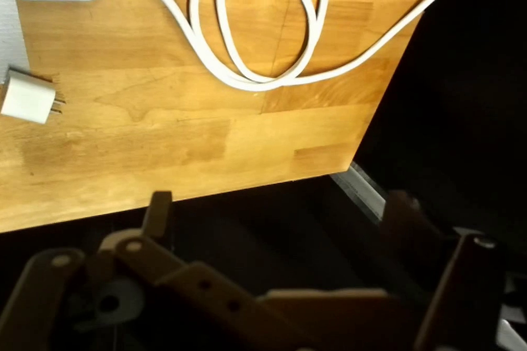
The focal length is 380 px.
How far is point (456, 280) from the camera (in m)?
0.089
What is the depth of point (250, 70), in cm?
49.7
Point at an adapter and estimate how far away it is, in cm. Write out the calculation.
Position in the image: (28, 97)
Edges: (25, 120), (35, 76)
Size in the image = √((35 − 25)² + (120 − 76)²) = 45 px
Physical size ≈ 4.6 cm
Distance from the camera = focal length × physical size / size in the image = 380 × 4.6 / 45 = 38.8 cm
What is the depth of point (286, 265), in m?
0.634
